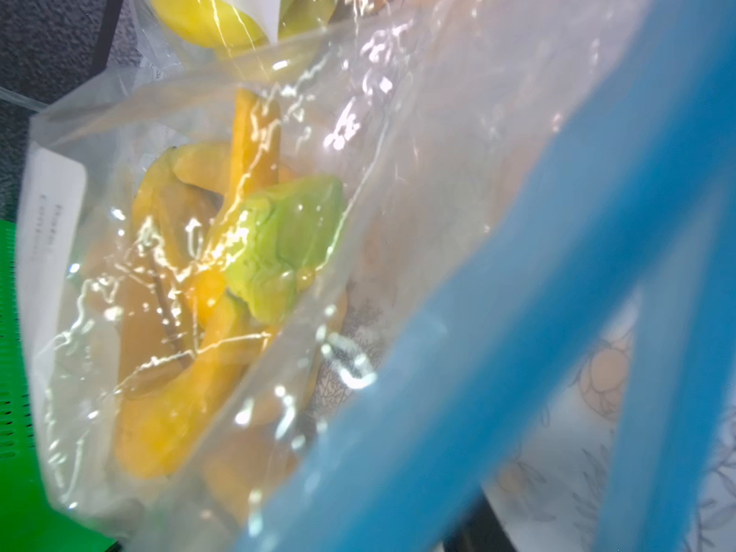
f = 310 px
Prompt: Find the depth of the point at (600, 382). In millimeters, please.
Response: approx. 89 mm

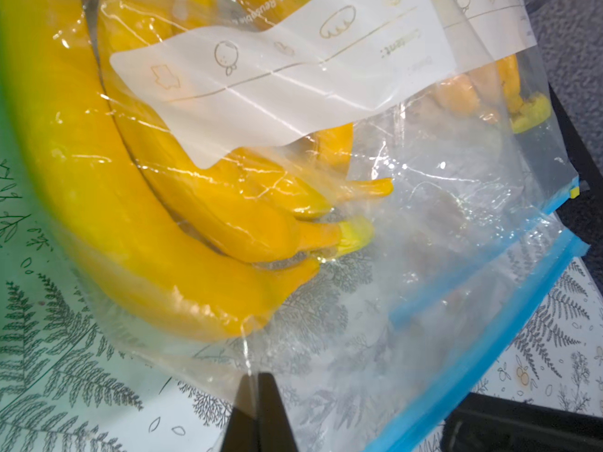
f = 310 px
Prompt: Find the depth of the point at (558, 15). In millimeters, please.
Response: approx. 352 mm

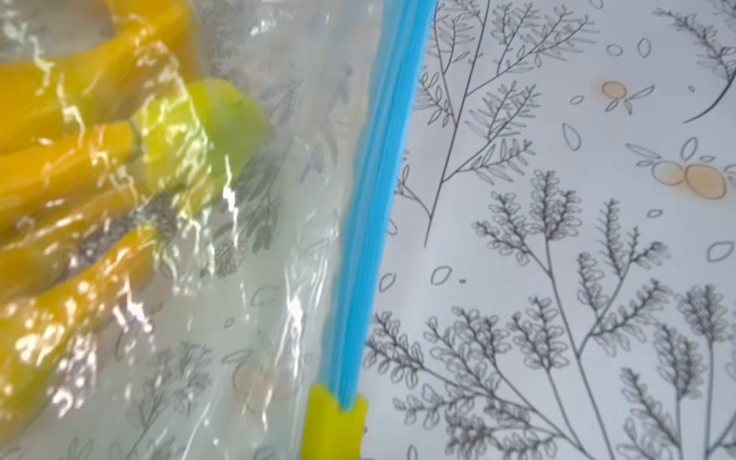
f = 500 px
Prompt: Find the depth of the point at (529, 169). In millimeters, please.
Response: approx. 165 mm

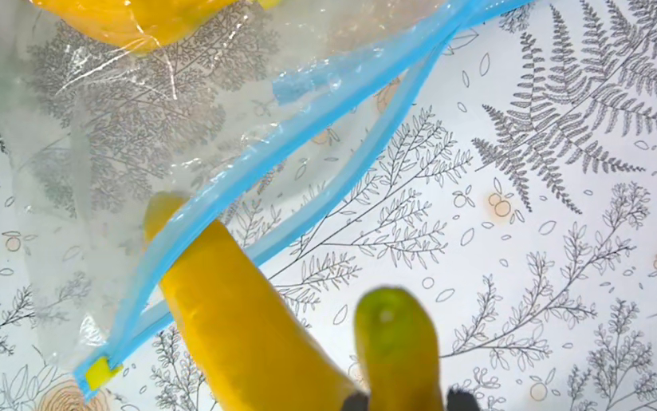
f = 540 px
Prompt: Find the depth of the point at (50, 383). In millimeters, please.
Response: approx. 326 mm

